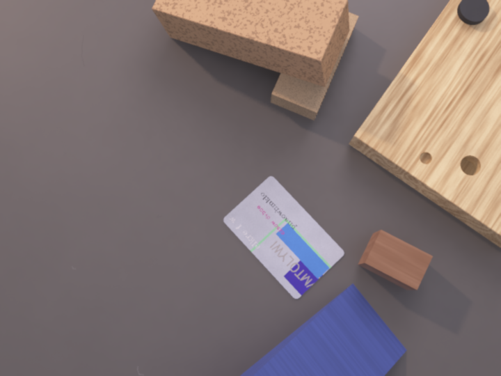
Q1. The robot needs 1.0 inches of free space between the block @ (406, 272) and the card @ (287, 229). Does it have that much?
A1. No

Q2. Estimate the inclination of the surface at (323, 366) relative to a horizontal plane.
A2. 28°

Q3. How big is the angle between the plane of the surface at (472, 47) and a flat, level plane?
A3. 0°

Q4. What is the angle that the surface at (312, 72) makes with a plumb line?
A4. 0°

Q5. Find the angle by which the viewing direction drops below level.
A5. 80°

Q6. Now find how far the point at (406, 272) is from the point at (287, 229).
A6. 3.8 inches

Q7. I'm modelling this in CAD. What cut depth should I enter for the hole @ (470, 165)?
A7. 0.5 inches

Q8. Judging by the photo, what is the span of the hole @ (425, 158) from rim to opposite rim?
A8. 0.4 inches

